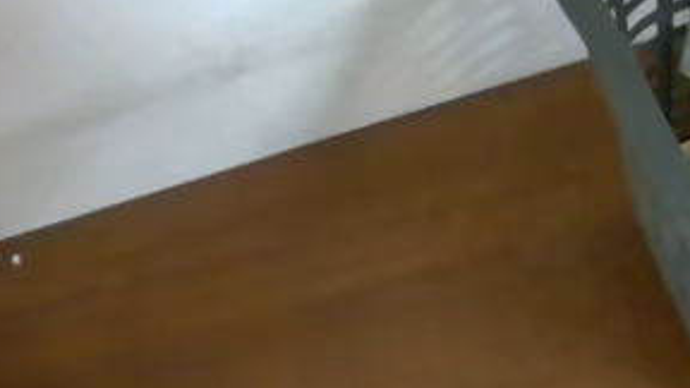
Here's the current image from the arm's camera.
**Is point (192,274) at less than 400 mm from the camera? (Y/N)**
N.

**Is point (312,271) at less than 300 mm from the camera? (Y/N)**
N.

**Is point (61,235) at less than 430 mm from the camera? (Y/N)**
N.

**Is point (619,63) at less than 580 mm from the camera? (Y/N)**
Y.

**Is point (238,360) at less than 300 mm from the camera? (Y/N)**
N.

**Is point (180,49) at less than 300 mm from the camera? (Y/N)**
N.

